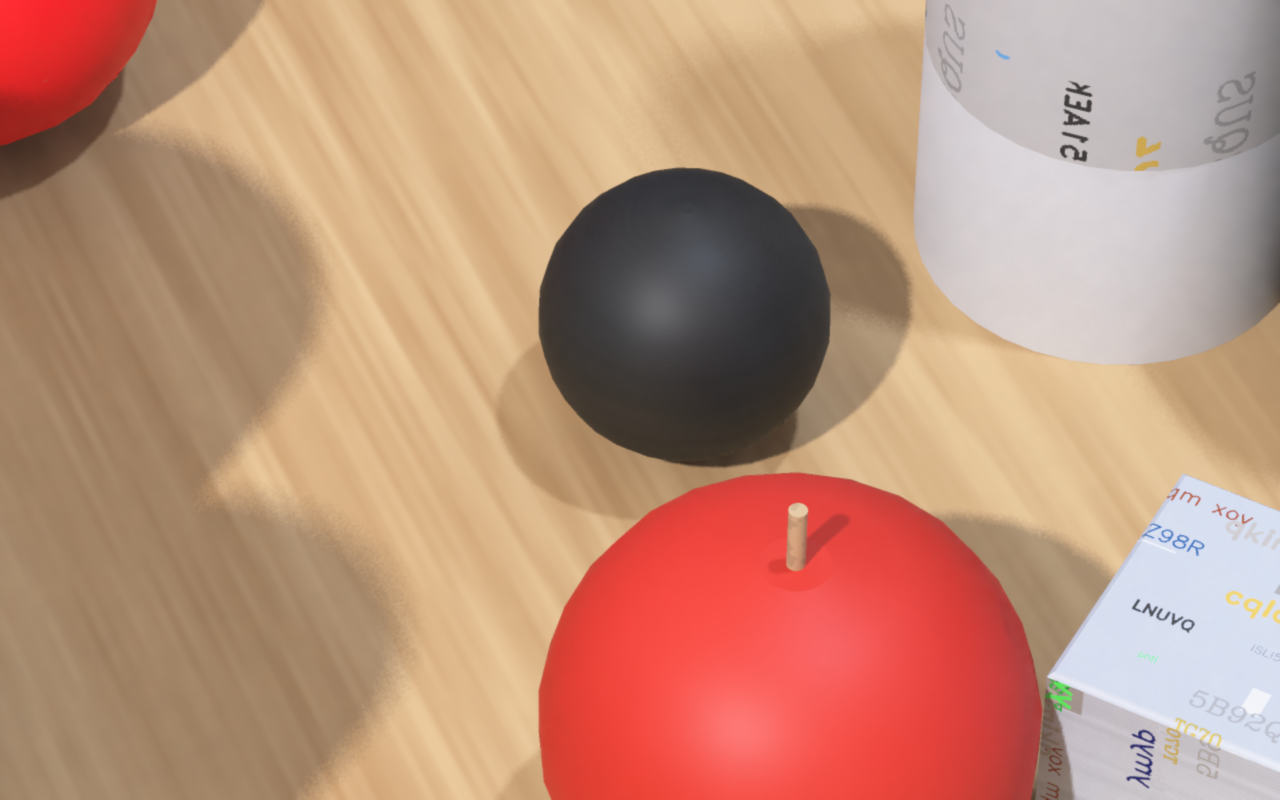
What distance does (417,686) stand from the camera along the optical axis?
2.532 feet

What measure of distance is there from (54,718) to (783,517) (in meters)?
0.12

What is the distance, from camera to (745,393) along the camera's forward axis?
77.8 centimetres

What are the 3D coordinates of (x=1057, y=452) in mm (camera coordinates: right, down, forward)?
(62, 8, 805)

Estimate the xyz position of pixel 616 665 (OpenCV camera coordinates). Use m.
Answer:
(-0.003, 0.034, 0.705)

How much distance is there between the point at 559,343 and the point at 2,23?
3.93 inches

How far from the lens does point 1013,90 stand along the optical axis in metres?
0.79

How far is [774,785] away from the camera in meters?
0.69

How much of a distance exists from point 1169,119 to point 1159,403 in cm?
5.1

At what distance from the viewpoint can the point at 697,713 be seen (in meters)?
0.70

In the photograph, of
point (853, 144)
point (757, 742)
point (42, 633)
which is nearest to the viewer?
point (757, 742)

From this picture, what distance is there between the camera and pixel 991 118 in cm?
79.3

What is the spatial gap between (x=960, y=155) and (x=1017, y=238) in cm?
1.5

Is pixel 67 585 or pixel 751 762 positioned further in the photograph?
pixel 67 585

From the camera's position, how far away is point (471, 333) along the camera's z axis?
0.82 metres

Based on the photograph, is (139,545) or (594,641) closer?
(594,641)

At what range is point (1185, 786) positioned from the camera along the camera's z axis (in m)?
0.72
